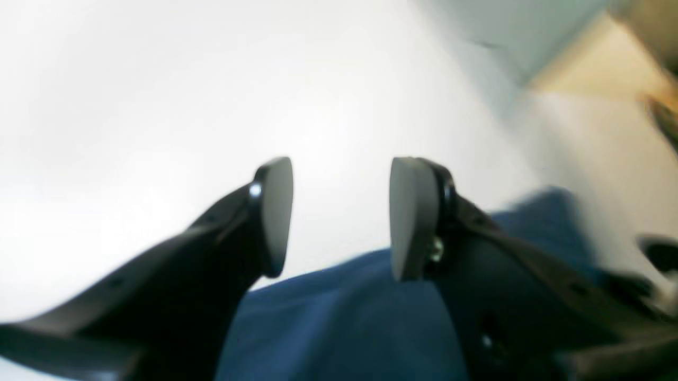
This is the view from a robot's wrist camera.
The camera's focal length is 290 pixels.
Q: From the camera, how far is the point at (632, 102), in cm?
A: 56.4
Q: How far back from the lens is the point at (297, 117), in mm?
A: 277
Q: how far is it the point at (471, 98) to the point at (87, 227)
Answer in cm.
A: 41.9
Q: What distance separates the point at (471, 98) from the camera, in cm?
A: 38.4
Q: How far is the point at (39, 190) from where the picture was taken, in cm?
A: 18.7
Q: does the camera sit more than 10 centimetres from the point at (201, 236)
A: No
